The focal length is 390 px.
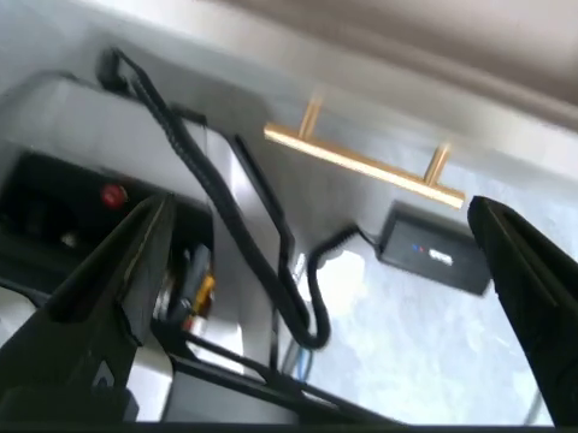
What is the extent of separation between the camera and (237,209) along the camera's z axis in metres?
0.51

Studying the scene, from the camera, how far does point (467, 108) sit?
164 millimetres

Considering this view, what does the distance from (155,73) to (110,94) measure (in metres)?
0.23

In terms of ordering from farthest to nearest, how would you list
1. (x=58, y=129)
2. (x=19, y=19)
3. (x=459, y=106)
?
(x=19, y=19) → (x=58, y=129) → (x=459, y=106)

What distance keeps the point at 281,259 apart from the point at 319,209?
22.5 centimetres

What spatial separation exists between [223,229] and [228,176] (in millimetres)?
70

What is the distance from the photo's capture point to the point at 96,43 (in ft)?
2.34

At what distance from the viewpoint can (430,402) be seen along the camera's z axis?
2.754 ft

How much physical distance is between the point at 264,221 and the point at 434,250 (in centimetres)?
36.0

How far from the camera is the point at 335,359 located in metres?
0.84

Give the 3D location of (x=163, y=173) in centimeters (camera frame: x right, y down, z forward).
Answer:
(-16.7, -5.7, 52.6)

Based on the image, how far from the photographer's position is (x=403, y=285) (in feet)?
2.50

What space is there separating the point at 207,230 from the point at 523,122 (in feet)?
1.39

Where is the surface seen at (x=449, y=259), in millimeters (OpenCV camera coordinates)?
(296, 79, 719)

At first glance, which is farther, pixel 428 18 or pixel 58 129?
pixel 58 129

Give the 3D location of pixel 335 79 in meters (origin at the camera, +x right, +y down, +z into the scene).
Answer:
(0.020, -0.058, 0.167)

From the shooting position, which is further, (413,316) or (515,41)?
(413,316)

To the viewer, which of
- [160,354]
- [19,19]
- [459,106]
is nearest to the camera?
[459,106]

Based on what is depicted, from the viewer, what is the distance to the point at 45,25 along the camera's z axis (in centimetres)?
71.7

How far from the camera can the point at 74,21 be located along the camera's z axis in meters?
0.70

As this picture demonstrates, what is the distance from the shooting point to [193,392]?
317 mm

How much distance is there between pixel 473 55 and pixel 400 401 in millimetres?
758

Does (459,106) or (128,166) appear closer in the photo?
(459,106)
